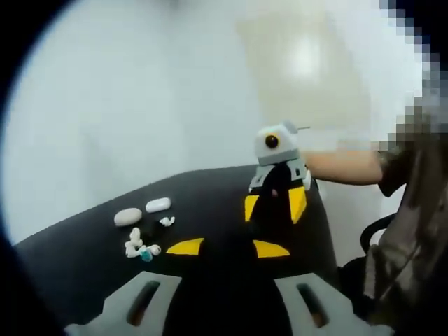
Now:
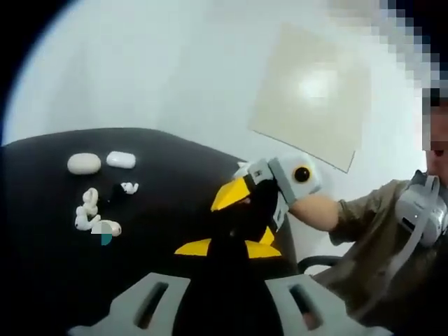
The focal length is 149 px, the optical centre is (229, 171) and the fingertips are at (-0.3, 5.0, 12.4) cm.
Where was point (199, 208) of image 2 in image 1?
[231, 221]
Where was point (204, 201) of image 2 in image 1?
[237, 214]
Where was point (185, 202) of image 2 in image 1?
[215, 218]
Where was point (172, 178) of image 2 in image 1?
[203, 203]
